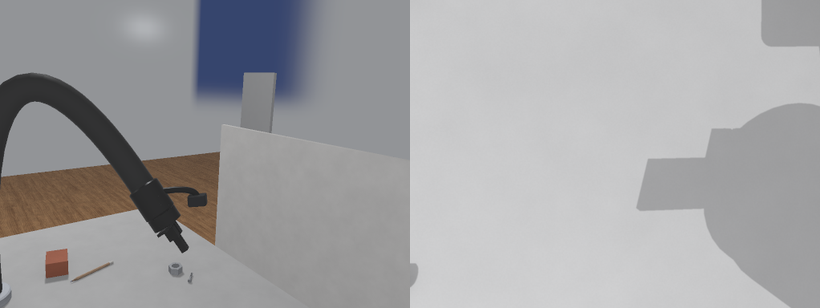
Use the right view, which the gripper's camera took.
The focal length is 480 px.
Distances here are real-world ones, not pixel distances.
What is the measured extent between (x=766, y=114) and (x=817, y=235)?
0.209 ft

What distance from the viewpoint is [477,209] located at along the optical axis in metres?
0.214

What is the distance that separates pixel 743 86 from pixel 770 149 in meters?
0.034

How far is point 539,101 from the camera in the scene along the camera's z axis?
22.7 cm

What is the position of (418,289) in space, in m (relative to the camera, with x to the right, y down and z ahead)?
(-0.085, 0.059, 0.204)

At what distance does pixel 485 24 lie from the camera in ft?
0.747

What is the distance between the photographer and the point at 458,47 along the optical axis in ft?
0.734

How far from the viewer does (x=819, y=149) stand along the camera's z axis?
0.812ft

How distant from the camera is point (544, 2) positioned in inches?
9.24

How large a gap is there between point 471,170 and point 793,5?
185 mm

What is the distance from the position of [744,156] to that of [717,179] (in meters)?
0.018

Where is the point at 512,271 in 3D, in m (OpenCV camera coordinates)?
(-0.046, 0.052, 0.212)

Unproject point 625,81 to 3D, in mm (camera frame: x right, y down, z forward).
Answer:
(5, -35, 236)

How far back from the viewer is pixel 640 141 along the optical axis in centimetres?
23.2

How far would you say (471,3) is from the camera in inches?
8.99

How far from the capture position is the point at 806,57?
254 mm
